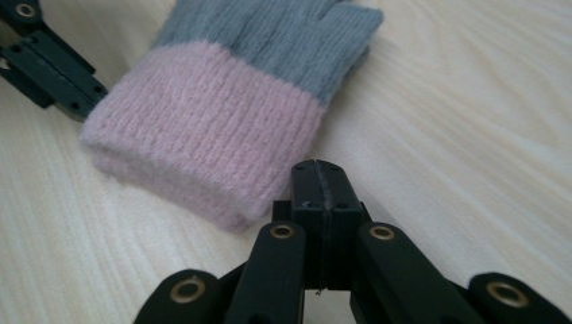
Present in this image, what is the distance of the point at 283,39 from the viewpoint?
0.144 metres

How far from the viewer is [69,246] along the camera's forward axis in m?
0.132

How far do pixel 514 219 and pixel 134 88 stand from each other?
170mm

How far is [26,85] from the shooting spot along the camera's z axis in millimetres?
122

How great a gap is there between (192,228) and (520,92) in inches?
6.63

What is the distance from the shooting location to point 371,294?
0.064m

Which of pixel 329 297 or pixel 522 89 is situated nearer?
pixel 329 297

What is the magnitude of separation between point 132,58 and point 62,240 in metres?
0.103

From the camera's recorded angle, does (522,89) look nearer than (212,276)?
No

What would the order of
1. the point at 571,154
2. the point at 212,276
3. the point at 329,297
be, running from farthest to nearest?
the point at 571,154 > the point at 329,297 > the point at 212,276

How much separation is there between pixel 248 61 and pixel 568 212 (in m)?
0.152

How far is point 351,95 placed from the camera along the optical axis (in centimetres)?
14.8

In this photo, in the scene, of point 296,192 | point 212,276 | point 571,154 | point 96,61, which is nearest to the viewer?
point 212,276

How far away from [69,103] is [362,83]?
0.135m

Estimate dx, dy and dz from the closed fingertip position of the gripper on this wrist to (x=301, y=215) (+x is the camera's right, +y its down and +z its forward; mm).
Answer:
(-5, 5, -36)

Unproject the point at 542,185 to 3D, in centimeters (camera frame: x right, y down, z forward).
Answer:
(11.1, 1.0, 12.5)

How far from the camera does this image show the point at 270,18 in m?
0.147

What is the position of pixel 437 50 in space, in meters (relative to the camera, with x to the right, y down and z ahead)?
(0.081, -0.059, 0.154)

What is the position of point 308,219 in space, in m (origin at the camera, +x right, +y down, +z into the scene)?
(0.006, 0.015, 0.076)

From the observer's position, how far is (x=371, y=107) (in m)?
0.144

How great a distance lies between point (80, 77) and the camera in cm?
12.6

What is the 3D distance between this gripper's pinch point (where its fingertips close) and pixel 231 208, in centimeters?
3.6

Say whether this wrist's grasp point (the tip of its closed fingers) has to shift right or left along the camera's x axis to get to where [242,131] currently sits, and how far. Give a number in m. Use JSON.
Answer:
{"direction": "left", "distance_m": 0.027}

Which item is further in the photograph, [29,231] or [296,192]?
[29,231]

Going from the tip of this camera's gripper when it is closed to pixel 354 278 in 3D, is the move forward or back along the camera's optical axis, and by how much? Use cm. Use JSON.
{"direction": "back", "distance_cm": 3.7}

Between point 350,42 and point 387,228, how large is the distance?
103mm

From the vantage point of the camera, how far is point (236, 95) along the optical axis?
0.129 meters
